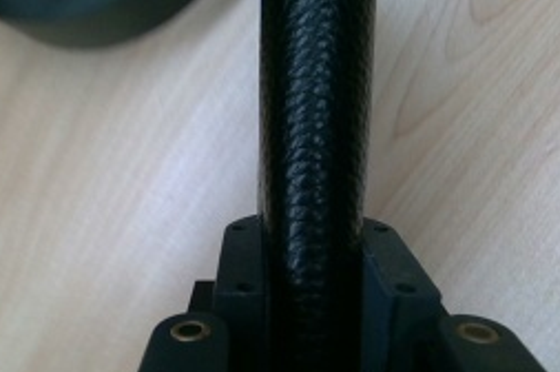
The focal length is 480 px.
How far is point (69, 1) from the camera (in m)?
0.215
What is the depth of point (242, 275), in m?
0.086
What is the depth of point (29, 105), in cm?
21.9
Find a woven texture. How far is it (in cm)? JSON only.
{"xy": [317, 129], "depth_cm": 8.8}
